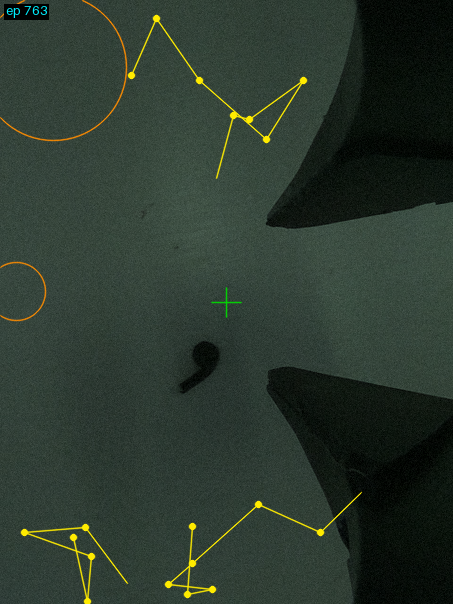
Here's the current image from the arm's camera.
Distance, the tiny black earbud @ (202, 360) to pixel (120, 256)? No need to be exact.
0.08 meters
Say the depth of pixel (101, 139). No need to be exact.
0.22 meters
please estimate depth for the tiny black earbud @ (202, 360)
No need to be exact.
0.21 meters
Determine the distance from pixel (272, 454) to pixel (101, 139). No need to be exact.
0.21 meters
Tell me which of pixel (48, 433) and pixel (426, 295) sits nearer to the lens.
pixel (48, 433)
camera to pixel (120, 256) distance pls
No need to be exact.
0.21 meters
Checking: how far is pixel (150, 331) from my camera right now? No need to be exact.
0.21 meters
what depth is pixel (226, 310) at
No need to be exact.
0.22 meters
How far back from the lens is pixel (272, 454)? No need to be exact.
0.22 meters
